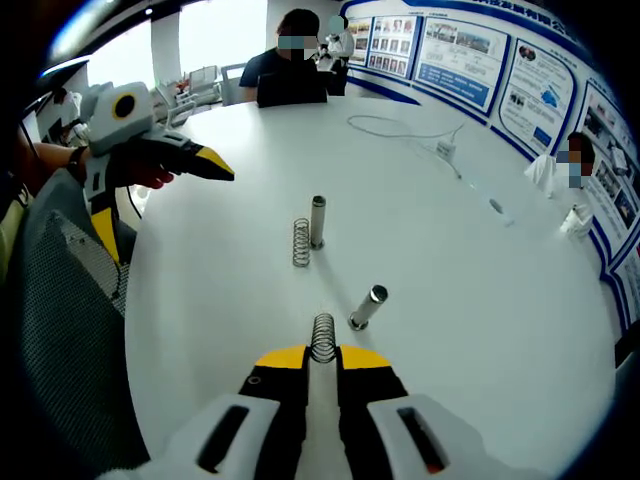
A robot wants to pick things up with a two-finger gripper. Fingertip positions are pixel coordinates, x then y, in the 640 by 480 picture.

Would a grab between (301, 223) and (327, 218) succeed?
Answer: Yes

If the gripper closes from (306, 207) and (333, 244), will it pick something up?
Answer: Yes

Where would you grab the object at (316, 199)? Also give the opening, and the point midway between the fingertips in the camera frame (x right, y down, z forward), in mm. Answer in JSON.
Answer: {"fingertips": [[300, 211], [330, 244]], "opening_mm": 48, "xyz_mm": [-8, -18, 190]}

